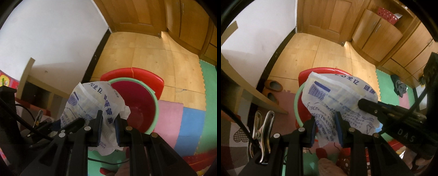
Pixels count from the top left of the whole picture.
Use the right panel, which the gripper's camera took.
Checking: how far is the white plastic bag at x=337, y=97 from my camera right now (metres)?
Maybe 0.120 metres.
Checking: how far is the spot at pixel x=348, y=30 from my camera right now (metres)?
Maybe 0.896 metres.
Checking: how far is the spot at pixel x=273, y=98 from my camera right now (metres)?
Maybe 0.667 metres.
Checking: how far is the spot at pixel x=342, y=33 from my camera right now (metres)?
Maybe 0.972 metres.
